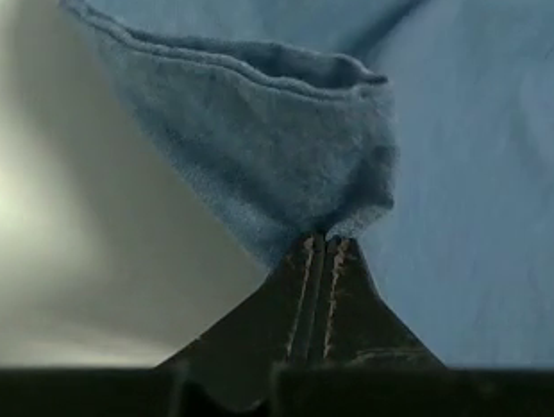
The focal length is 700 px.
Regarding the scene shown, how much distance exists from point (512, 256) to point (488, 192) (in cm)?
3.5

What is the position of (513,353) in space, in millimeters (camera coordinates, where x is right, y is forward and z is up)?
(109, 315, -66)

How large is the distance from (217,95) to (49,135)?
5.2 cm

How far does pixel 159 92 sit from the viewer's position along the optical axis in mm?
170

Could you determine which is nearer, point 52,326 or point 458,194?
point 52,326

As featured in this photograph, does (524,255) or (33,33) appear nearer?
(33,33)

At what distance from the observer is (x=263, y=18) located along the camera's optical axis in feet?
0.73

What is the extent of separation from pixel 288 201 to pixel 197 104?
0.03 m

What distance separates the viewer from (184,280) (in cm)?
22.0

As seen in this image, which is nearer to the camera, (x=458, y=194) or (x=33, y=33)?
(x=33, y=33)

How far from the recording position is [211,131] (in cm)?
16.7

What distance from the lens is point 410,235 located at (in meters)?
0.27

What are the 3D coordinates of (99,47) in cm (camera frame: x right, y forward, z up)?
(-4.3, 17.4, 3.9)

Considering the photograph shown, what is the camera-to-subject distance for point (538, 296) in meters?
0.33

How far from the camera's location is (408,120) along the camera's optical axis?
0.855 feet

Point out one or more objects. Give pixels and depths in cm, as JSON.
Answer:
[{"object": "cloth", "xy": [510, 93], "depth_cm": 30.5}]

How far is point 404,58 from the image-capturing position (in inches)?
10.14

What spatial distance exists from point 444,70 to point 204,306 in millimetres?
133
